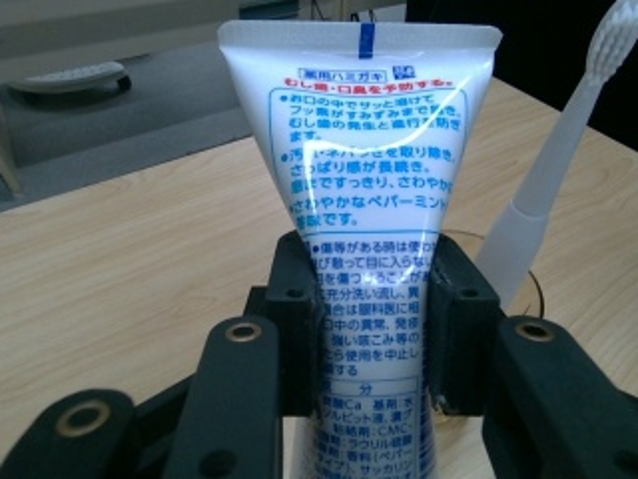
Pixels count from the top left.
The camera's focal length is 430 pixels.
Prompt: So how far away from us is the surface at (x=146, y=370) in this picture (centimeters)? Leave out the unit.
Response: 28

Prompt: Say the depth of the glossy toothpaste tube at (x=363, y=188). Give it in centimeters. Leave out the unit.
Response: 8

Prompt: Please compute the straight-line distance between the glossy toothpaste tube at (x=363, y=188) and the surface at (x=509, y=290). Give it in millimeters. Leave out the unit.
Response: 141

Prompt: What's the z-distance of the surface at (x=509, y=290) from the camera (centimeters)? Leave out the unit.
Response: 20

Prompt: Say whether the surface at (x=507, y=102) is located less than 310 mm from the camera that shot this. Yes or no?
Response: no

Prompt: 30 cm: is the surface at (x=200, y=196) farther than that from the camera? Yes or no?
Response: yes

